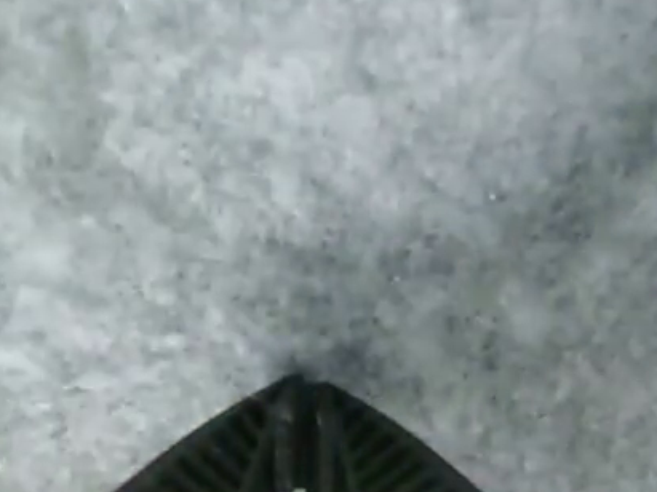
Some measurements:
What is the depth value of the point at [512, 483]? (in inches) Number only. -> 4.8
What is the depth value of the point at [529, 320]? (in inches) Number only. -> 4.5
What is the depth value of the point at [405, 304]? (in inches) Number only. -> 4.5
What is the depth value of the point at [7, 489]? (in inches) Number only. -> 4.8
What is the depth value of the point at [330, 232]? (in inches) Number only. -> 4.4
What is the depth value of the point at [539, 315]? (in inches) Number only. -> 4.5
